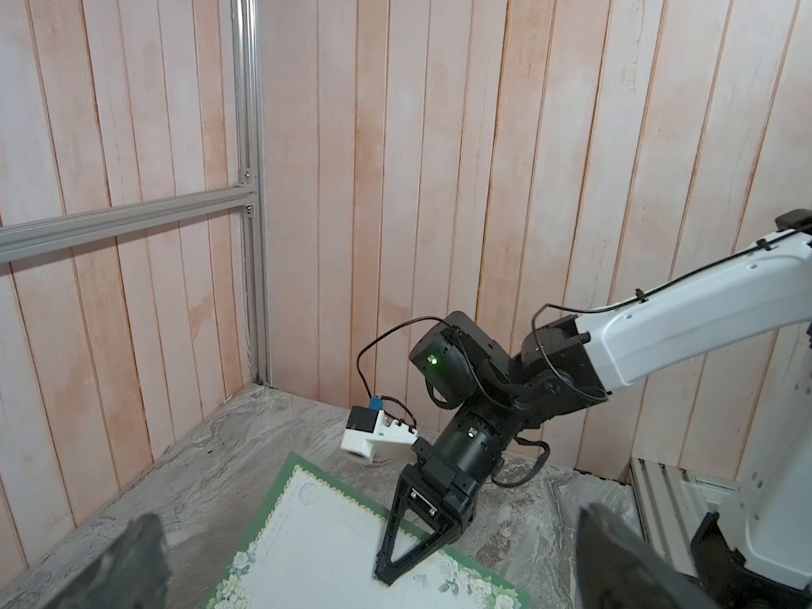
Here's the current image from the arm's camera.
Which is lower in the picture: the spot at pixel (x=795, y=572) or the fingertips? The spot at pixel (x=795, y=572)
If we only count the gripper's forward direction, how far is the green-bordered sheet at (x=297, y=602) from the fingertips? Roughly 15.1 cm
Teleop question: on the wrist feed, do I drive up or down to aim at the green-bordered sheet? Down
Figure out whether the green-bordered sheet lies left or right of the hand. Left
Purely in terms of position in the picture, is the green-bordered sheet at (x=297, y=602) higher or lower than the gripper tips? Lower
